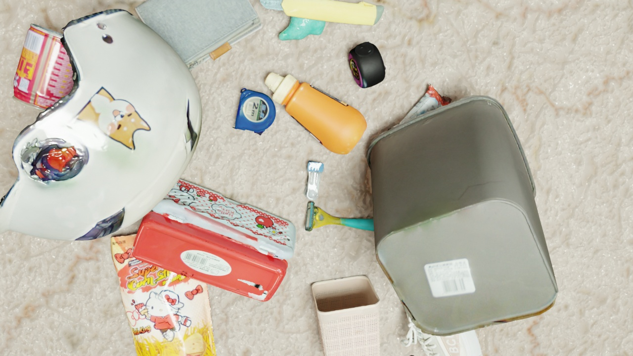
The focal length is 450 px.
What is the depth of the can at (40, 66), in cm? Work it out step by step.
Endpoints: (42, 27), (42, 108)
True size ~ 10.0 cm
Size in pixels = 108 - 27 = 81 px
Distance = focal length * true size / size in pixels = 450 * 10.0 / 81 = 55.6 cm
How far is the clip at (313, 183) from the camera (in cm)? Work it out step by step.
Endpoints: (316, 161), (308, 199)
True size ~ 5.6 cm
Size in pixels = sqrt((316 - 308)**2 + (199 - 161)**2) = 39 px
Distance = focal length * true size / size in pixels = 450 * 5.6 / 39 = 64.6 cm
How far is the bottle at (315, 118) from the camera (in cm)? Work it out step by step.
Endpoints: (265, 78), (359, 140)
True size ~ 15.2 cm
Size in pixels = sqrt((359 - 265)**2 + (140 - 78)**2) = 113 px
Distance = focal length * true size / size in pixels = 450 * 15.2 / 113 = 60.5 cm
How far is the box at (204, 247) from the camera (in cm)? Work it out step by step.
Endpoints: (141, 220), (286, 273)
True size ~ 21.2 cm
Size in pixels = sqrt((286 - 141)**2 + (273 - 220)**2) = 154 px
Distance = focal length * true size / size in pixels = 450 * 21.2 / 154 = 61.9 cm
